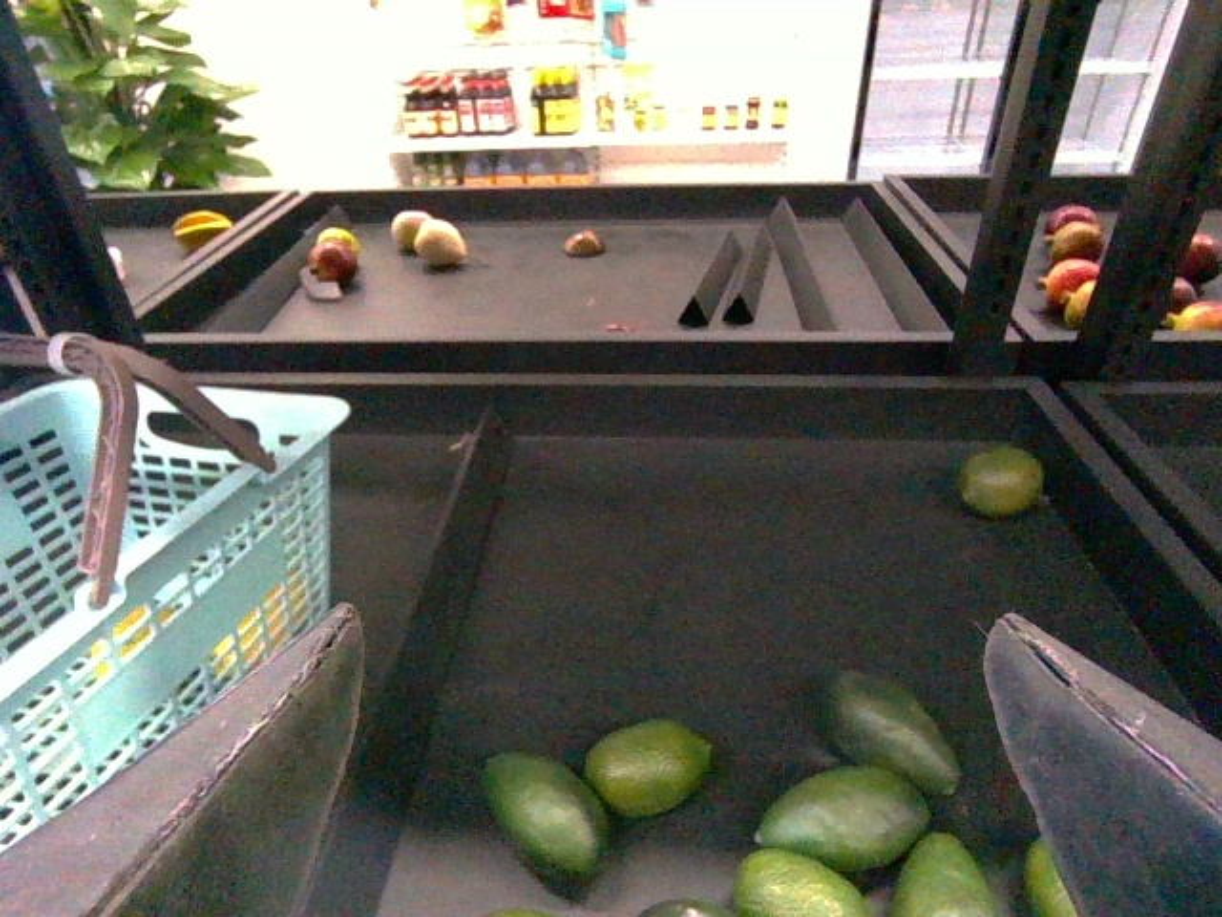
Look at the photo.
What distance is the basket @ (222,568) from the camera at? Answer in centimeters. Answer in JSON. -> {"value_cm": 48.0}
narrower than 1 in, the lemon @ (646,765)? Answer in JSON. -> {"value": false}
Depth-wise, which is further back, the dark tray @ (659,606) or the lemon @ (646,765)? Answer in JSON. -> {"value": "dark tray"}
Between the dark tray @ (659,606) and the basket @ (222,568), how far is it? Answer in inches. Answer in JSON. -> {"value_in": 14.0}
